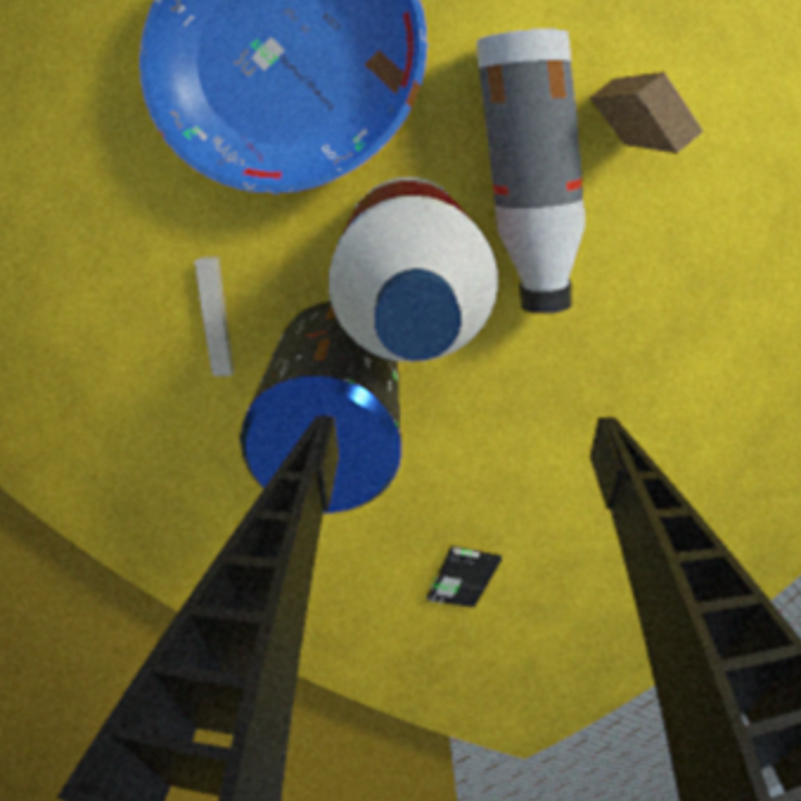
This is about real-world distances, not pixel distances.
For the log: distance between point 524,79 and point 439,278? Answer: 12.4cm
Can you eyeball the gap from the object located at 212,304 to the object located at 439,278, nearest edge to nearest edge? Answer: 7.8cm
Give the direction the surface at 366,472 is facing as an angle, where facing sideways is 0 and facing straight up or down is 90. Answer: 90 deg
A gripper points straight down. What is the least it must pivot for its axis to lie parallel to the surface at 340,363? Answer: 0 deg
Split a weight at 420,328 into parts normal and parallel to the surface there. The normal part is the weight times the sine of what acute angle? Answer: 90 deg
